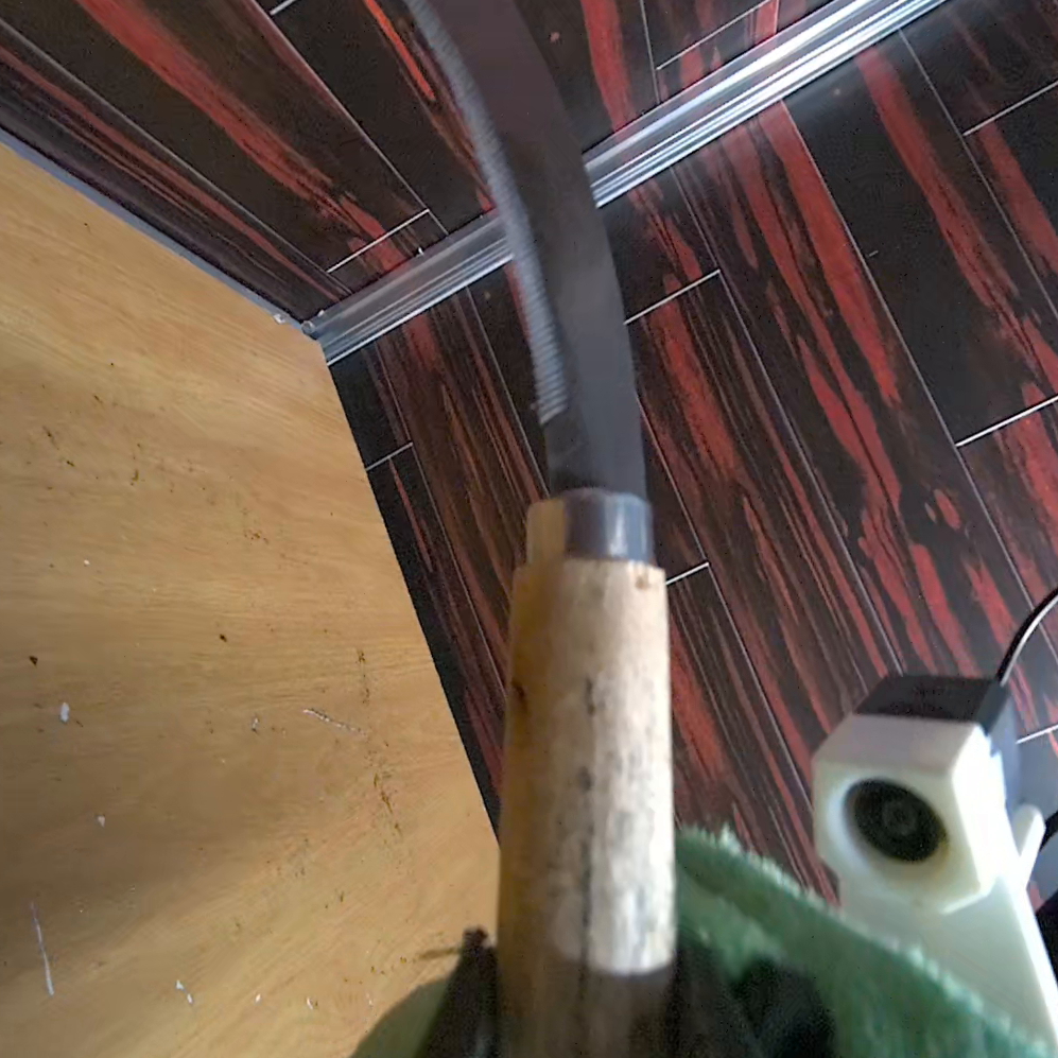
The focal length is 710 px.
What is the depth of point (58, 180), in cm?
42.9
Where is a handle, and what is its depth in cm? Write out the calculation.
Position in the image: (585, 887)
Opposite edges: (500, 846), (672, 848)
Size in pixels = √((672 - 500)² + (848 - 846)²) = 172 px
True size ≈ 1.9 cm
Depth = focal length · true size / size in pixels = 710 · 1.9 / 172 = 7.8 cm
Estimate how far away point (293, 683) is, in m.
0.448
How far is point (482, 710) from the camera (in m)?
0.672
